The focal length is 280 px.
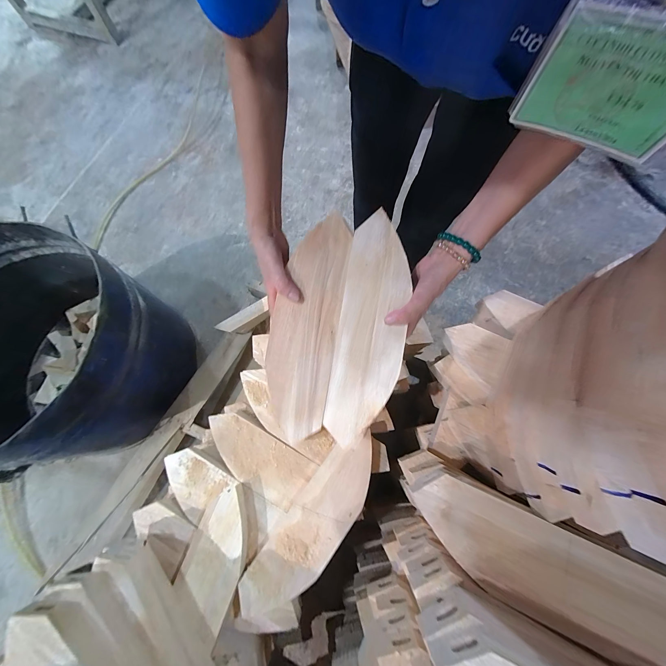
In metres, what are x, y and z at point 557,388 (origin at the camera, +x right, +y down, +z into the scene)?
(0.252, 0.063, 0.314)

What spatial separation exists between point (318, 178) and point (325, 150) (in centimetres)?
16.4

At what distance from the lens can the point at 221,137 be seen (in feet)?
4.25

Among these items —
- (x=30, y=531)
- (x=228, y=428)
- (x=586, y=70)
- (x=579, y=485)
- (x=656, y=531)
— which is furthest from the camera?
(x=30, y=531)

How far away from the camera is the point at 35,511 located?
83.0 centimetres

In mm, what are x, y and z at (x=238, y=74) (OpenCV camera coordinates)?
(-110, -303, 328)

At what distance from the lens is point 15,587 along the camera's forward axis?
77.8cm

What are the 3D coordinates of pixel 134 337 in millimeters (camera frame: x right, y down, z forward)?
(-703, 15, 989)

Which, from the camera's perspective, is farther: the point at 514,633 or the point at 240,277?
the point at 240,277

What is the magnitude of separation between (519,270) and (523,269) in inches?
0.58

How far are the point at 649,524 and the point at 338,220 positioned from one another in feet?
1.47

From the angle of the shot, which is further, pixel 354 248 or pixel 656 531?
pixel 354 248

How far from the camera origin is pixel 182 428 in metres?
0.82

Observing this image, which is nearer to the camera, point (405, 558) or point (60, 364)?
point (405, 558)

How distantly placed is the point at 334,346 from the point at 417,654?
0.36m

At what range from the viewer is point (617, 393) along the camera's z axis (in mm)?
253

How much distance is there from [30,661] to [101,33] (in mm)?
2528

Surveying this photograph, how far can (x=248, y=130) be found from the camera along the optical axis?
349 mm

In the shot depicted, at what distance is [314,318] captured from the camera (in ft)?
1.31

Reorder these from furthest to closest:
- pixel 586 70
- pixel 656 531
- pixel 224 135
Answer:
pixel 224 135 > pixel 656 531 > pixel 586 70

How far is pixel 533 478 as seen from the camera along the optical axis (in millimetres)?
334

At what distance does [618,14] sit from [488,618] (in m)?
0.43

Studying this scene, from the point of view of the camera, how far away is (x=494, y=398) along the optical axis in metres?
0.42
